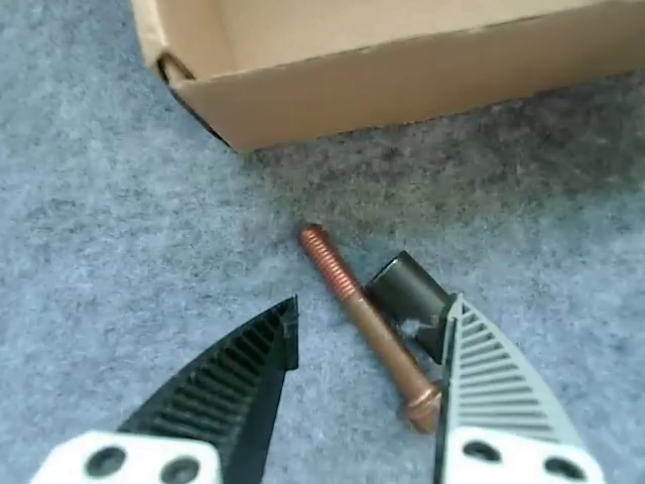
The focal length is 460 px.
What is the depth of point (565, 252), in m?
0.14
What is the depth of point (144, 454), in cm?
7.1
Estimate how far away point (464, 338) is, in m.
0.11
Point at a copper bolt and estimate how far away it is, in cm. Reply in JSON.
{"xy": [353, 304], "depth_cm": 14.0}
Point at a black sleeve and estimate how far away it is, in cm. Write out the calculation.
Position in the image: (408, 290)
Edges: (402, 324), (438, 284)
Size in the image = √((438 − 402)² + (324 − 284)²) = 54 px
Real size ≈ 1.6 cm
Depth = focal length × real size / size in the image = 460 × 1.6 / 54 = 13.6 cm
